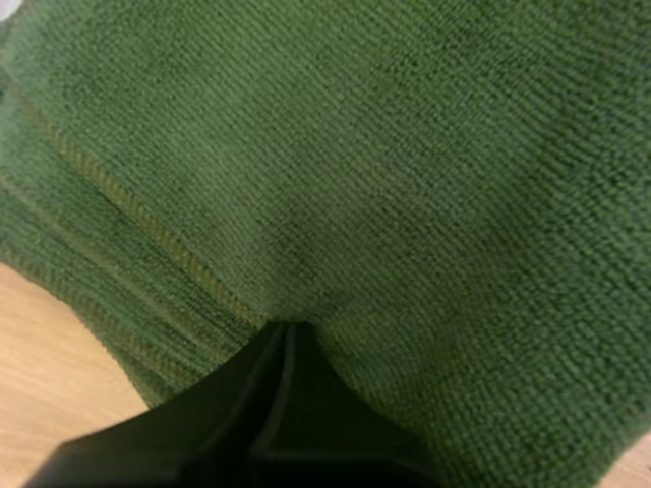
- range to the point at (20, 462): 0.128 m
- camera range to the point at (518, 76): 0.096 m
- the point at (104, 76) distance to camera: 0.123 m
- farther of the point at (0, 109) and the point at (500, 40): the point at (0, 109)
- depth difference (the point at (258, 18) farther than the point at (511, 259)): 0.020 m
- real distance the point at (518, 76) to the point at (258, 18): 0.072 m
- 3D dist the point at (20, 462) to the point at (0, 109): 0.117 m
